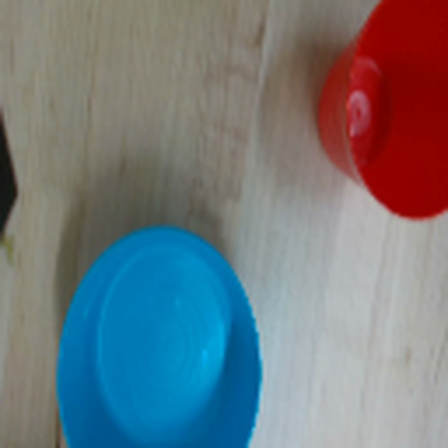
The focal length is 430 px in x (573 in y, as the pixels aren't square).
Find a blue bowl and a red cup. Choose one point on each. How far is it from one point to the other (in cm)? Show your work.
Blue bowl: at (162, 344), depth ≈ 28.8 cm
Red cup: at (393, 127), depth ≈ 28.3 cm
Offset across the image ≈ 18.5 cm
Depth offset = 28.8 - 28.3 = 0.5 cm
Total distance = √(offset across the image² + depth offset²) = √(18.5² + 0.5²) = 18.5 cm
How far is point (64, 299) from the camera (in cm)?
28.7
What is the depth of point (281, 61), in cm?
28.2
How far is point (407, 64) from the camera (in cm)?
27.0
